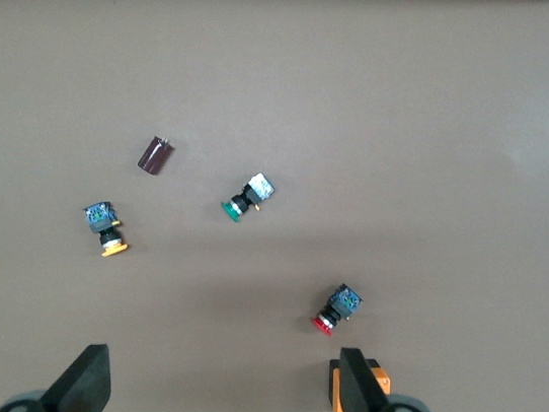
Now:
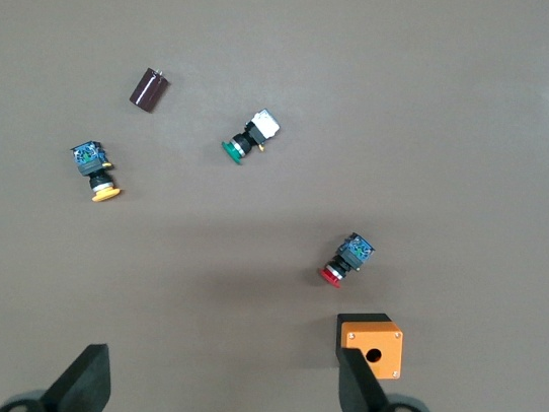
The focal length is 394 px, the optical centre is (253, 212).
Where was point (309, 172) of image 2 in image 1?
[301, 228]
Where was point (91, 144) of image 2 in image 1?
[102, 204]
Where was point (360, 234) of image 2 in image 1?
[349, 286]
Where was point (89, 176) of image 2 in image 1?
[100, 233]
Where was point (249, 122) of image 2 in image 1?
[246, 184]
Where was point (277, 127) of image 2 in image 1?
[271, 189]
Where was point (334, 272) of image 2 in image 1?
[325, 321]
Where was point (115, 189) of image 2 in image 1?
[123, 244]
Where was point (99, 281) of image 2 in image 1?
[106, 329]
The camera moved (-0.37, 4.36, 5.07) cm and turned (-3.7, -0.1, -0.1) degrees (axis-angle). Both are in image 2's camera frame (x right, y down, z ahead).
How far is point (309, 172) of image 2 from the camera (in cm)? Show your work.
Same point in image 1: (301, 228)
Lens distortion: small
With the camera's turn undone = (301, 228) rotated by (3.7, 0.1, 0.1) degrees = (302, 203)
Disparity in y = 203 − 172 = 31 px
Pixels from centre = 203 − 212 = -9 px
Depth = (focal length × move down − pixels from centre × move ahead) ÷ disparity = (394 × 4.36 − (-9) × 5.07) ÷ 31 = (1717.84 − (-45.63)) ÷ 31 = 1763.47 ÷ 31 = 56.9 cm
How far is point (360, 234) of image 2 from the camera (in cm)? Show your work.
Same point in image 1: (349, 286)
Lens distortion: small
With the camera's turn undone = (349, 286) rotated by (3.7, 0.1, 0.1) degrees = (349, 260)
Disparity in y = 260 − 234 = 26 px
Pixels from centre = 260 − 212 = 48 px
Depth = (focal length × move down − pixels from centre × move ahead) ÷ disparity = (394 × 4.36 − 48 × 5.07) ÷ 26 = (1717.84 − 243.36) ÷ 26 = 1474.48 ÷ 26 = 56.7 cm
